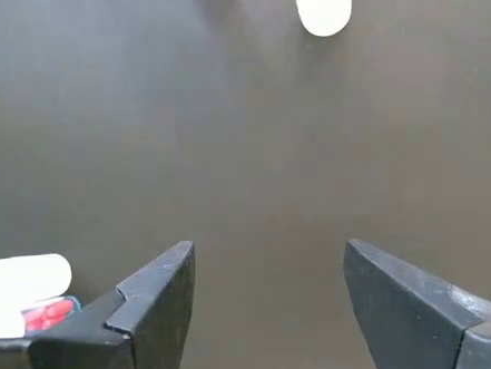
My fingers reach the white bottle at 333,18 once I move 4.6 centimetres to the right, 8.4 centimetres up and 16.2 centimetres forward.
